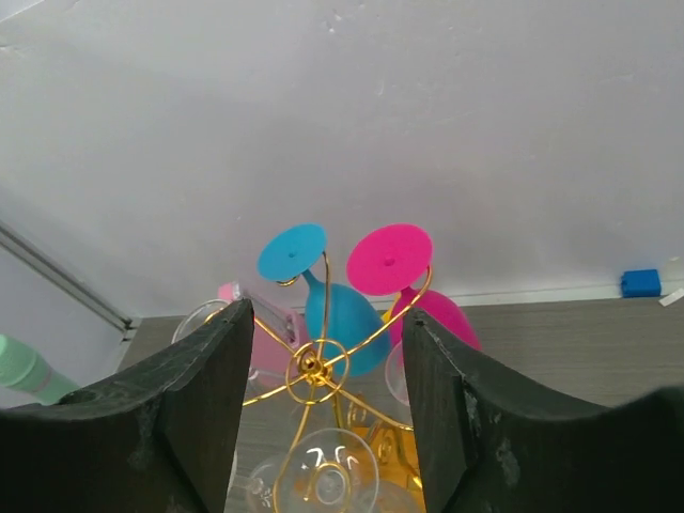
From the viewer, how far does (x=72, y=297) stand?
3.149 ft

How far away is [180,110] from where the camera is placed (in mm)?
565

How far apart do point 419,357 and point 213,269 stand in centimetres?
76.5

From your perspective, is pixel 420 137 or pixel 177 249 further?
pixel 177 249

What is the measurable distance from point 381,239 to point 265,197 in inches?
11.87

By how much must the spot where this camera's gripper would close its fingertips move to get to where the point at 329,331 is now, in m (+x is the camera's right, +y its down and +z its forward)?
(-0.007, 0.061, 0.331)

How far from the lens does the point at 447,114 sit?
1.657 ft

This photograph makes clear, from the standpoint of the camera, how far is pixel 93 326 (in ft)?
3.279

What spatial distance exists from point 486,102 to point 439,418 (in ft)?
1.500

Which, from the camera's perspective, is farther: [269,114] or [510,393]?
[269,114]

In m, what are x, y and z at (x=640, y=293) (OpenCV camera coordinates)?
(0.406, 0.050, 0.629)

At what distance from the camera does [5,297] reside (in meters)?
0.843

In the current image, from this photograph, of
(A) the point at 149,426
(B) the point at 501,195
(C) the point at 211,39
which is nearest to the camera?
(A) the point at 149,426

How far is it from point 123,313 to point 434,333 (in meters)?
1.078

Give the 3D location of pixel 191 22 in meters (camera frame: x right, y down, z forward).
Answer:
(-0.156, -0.242, 0.474)

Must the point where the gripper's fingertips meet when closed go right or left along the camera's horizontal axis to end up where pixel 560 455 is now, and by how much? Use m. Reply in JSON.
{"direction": "right", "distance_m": 0.029}

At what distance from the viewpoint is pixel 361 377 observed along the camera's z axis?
71.7 centimetres

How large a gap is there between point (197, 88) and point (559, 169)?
1.413 ft

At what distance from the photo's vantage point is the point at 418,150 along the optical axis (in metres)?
0.549

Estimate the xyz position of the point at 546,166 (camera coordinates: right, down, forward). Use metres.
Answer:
(0.236, -0.104, 0.534)

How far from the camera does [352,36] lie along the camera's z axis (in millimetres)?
456

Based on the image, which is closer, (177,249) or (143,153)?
(143,153)

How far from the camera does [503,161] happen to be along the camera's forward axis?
21.29 inches

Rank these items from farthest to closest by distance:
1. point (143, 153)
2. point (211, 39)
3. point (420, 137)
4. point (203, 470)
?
point (143, 153)
point (420, 137)
point (211, 39)
point (203, 470)

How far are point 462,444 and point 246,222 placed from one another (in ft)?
2.175

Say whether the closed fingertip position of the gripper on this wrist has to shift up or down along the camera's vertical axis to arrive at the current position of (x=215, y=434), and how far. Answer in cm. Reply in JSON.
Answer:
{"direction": "down", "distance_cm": 2.2}

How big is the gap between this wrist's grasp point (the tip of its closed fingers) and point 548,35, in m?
0.401
